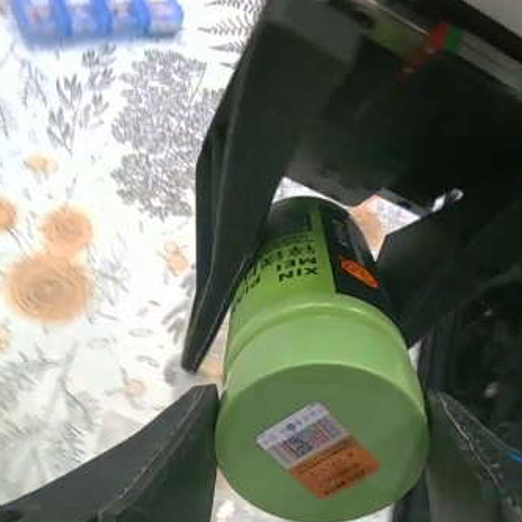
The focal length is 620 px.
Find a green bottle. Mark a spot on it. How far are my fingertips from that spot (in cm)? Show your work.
Where the fingertips would meet: pixel (323, 404), depth ≈ 14.9 cm
Green bottle: pixel (322, 427), depth ≈ 13.5 cm
Ahead = object depth − fingertip depth = 13.5 − 14.9 = -1.4 cm
Right of the fingertips ≈ 0.0 cm
Down from the fingertips ≈ 0.3 cm
Straight-line distance = √(ahead² + right² + down²) = √((-1.4)² + 0.0² + 0.3²) = 1.4 cm
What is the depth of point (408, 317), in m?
0.20
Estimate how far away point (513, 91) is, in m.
0.14
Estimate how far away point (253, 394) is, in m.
0.13
